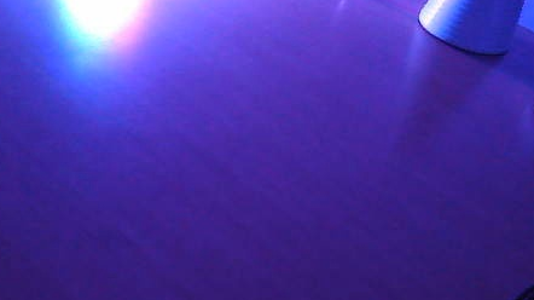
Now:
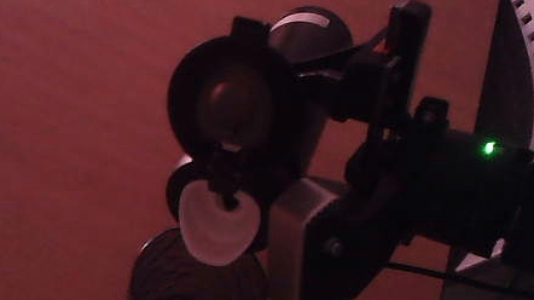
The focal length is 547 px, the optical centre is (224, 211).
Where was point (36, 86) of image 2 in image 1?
[254, 263]
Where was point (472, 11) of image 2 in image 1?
out of view
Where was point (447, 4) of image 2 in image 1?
out of view
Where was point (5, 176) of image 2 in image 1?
out of view
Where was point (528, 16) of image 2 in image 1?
out of view
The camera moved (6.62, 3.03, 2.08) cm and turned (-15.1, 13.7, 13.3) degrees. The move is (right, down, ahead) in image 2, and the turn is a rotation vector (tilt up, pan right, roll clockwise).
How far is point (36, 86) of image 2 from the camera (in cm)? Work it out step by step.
In image 1: (254, 263)
Lens distortion: small
Corrected for the turn = (254, 263) rotated by (15.1, -13.7, -13.3) degrees = (116, 125)
Parallax in x = 116 - 36 = 80 px
Pixels from centre = 116 - 224 = -108 px
Depth = (focal length * move right - pixels from centre * move ahead) / parallax = (547 * 6.62 - (-108) * 2.08) / 80 = (3621.14 - (-224.64)) / 80 = 3845.78 / 80 = 48.1 cm
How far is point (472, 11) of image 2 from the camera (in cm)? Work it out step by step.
In image 1: out of view, so can't triangulate
Depth by eye: about 69.4 cm
